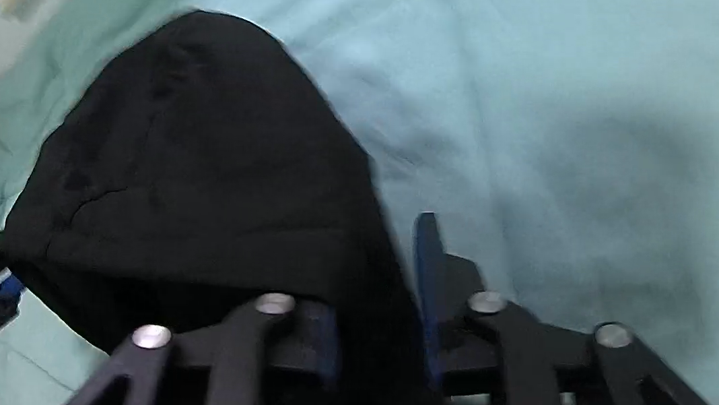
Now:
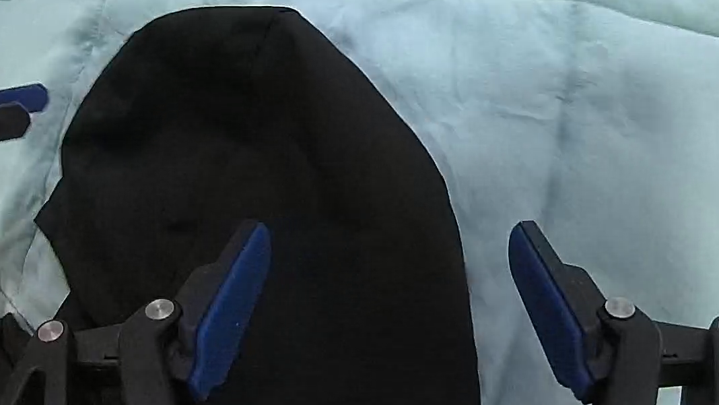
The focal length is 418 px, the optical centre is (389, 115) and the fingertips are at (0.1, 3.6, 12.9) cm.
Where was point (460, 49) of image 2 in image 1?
[381, 51]
